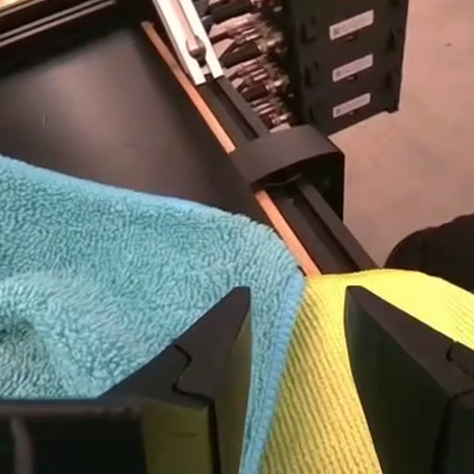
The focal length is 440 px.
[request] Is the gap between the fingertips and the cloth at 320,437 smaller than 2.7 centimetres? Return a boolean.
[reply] false
